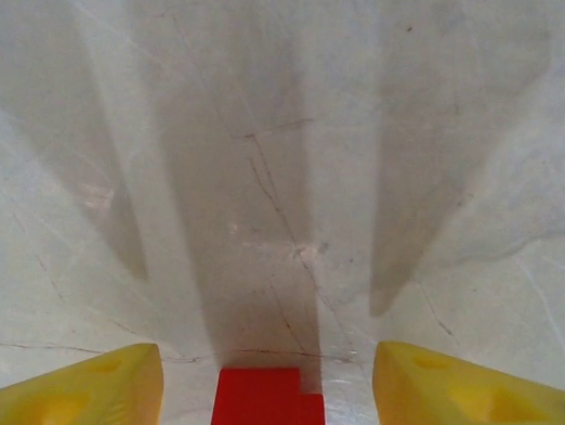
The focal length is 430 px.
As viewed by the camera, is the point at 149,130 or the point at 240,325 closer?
the point at 149,130

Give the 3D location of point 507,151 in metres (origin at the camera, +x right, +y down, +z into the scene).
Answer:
(0.039, -0.011, 0.074)

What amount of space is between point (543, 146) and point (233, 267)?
0.199 ft

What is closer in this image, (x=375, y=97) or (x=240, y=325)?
(x=375, y=97)

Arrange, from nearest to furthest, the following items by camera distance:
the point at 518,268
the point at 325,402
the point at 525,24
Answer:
1. the point at 525,24
2. the point at 518,268
3. the point at 325,402

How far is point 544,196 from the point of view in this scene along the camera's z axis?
7.9 cm

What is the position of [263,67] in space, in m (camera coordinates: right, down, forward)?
(-0.003, -0.023, 0.068)

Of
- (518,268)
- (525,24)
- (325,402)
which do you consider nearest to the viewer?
(525,24)

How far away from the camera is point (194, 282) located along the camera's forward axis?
0.090 meters

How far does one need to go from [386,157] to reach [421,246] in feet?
0.067

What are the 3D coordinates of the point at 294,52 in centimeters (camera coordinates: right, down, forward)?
(0.2, -2.5, 6.7)

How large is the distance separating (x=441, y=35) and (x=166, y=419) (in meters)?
0.111

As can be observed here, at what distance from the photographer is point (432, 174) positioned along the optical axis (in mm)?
77

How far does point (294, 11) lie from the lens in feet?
0.210

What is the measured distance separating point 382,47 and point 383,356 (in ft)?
0.192

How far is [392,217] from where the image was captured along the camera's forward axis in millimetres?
81

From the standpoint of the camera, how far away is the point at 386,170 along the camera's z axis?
0.077 m

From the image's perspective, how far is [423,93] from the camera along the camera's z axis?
2.75 inches

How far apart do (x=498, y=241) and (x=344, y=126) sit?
3.8 centimetres

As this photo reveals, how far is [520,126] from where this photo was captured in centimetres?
7.2

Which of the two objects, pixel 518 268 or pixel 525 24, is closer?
pixel 525 24

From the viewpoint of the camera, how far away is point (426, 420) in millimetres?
67
